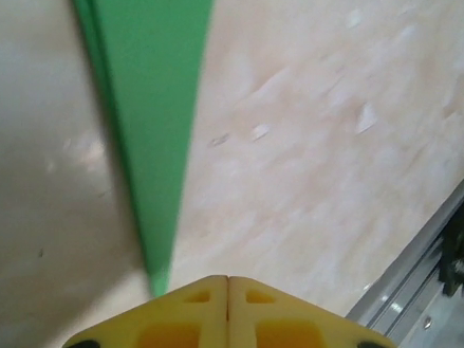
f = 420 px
the paper plane at x=152, y=48 depth along approach from the fingertips: 0.8 inches
left or right from the jaws to the paper plane at x=152, y=48: left
